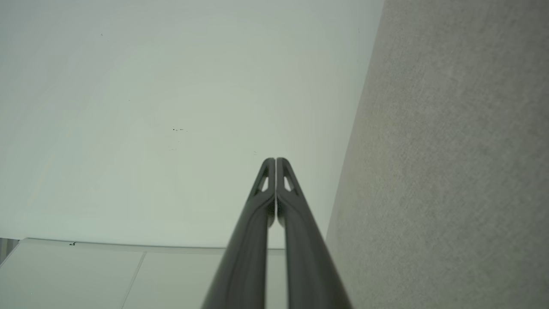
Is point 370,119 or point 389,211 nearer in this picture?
point 389,211

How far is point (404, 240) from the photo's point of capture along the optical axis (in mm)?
221

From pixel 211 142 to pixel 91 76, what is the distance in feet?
1.247

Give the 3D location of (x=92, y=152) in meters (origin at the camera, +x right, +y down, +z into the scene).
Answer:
(-0.644, 0.002, 0.725)

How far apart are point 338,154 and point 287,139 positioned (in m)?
0.187

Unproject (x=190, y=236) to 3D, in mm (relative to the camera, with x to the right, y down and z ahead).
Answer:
(-354, 360, 889)

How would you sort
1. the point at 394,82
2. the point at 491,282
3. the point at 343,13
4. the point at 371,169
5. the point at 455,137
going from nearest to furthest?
1. the point at 491,282
2. the point at 455,137
3. the point at 394,82
4. the point at 371,169
5. the point at 343,13

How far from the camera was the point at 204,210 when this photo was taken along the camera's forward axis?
2.668 feet

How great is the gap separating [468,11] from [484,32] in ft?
0.083

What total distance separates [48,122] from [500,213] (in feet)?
3.327

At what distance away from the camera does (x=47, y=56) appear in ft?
1.765

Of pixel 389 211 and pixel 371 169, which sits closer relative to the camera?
pixel 389 211

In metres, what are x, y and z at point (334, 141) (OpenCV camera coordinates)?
(0.202, -0.035, 0.696)

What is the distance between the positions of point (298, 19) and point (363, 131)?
344mm

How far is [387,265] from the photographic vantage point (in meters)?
0.253

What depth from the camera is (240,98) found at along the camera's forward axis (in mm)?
636

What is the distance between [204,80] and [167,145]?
24.4 centimetres

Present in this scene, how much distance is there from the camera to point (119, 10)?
51.9 centimetres

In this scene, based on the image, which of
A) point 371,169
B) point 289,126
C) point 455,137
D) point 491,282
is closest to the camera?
point 491,282

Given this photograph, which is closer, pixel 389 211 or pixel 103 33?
pixel 389 211

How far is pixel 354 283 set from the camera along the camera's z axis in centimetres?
36.5

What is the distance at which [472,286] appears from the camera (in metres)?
0.143

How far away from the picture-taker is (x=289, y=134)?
2.260 ft
